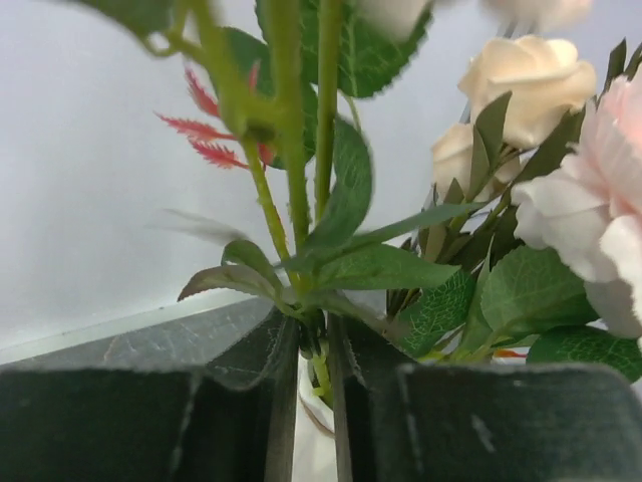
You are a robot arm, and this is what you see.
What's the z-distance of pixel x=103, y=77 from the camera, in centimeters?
Approx. 29.6 cm.
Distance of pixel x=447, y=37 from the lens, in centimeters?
Approx. 40.4 cm.
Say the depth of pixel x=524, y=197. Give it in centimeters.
Approx. 10.5 cm.
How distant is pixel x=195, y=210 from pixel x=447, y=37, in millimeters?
Approx. 320 mm.
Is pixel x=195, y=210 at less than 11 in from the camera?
Nope.
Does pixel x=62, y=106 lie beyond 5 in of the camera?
Yep.
